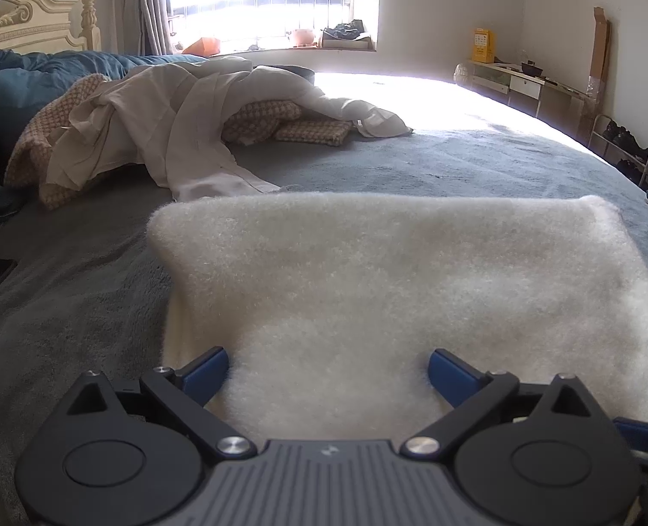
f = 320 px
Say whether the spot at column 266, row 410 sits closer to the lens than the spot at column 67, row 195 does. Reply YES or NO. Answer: YES.
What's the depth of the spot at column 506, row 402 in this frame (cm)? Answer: 7.0 centimetres.
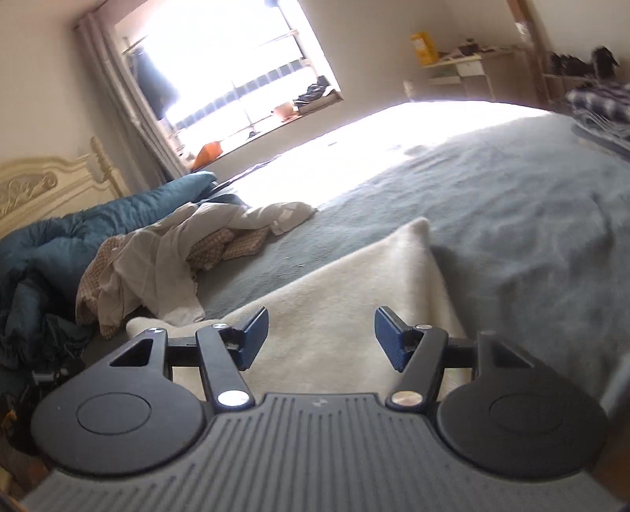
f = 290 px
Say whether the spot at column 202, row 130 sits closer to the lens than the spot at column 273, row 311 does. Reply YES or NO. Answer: NO.
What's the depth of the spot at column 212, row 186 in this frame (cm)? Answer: 162.0 centimetres.
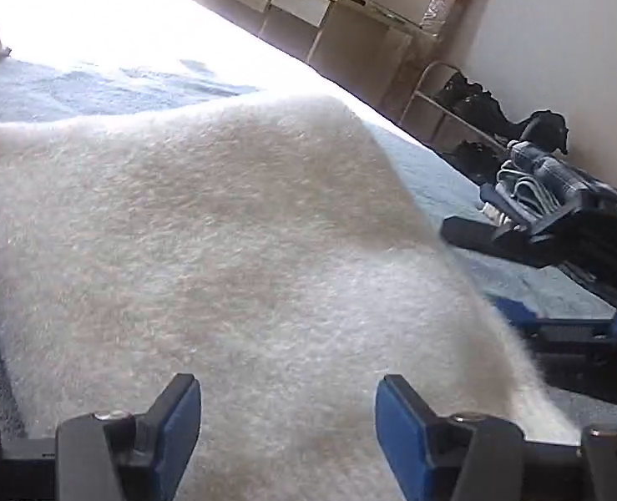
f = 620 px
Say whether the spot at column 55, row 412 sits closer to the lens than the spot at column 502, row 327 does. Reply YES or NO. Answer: YES.
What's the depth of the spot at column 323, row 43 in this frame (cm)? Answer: 199.3 centimetres.
